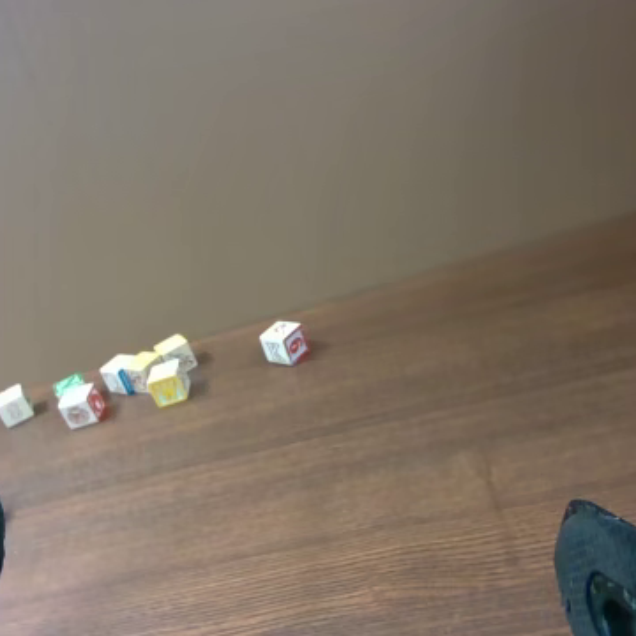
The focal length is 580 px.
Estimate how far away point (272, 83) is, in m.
0.551
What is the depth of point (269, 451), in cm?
43.0
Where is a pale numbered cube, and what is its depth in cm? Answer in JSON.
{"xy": [80, 403], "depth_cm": 54.7}
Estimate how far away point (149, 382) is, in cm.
53.6
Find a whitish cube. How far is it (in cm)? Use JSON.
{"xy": [174, 347], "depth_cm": 58.4}
